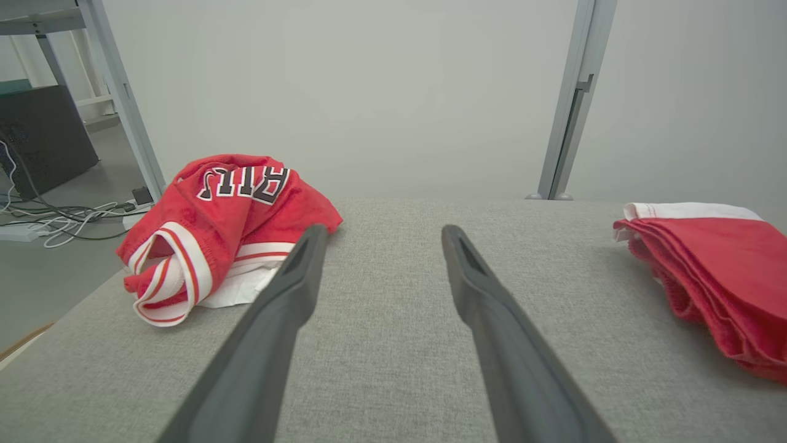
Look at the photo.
teleop here, will the garment at (x=230, y=217) fit between the pads at 50 mm open? Yes or no?
=> No.
What does the garment at (x=230, y=217) measure lengthwise, in millimetres?
=> 173 mm.
depth of the garment at (x=230, y=217)
Give it in millimetres.
=> 235 mm.
